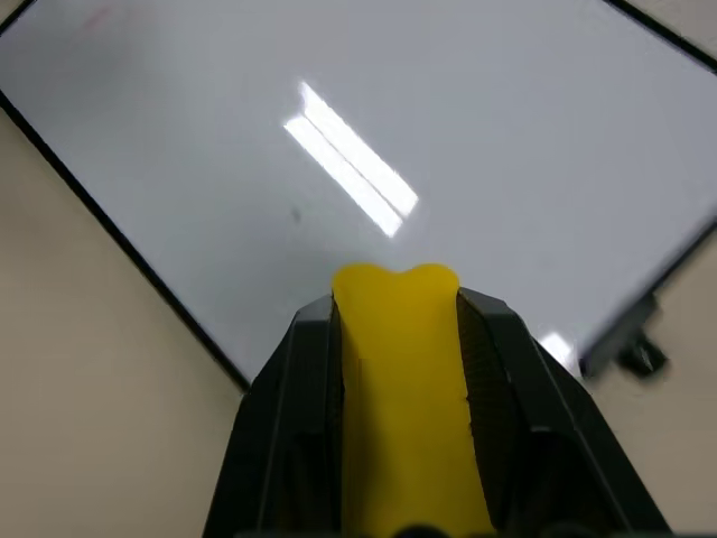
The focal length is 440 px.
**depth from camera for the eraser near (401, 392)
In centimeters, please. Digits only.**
8.7

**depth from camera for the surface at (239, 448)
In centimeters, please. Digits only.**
6.1

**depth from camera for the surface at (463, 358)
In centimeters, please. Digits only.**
9.2

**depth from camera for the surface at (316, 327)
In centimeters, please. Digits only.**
8.0

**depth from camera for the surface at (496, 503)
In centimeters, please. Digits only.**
7.0

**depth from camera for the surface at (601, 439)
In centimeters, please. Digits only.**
6.1

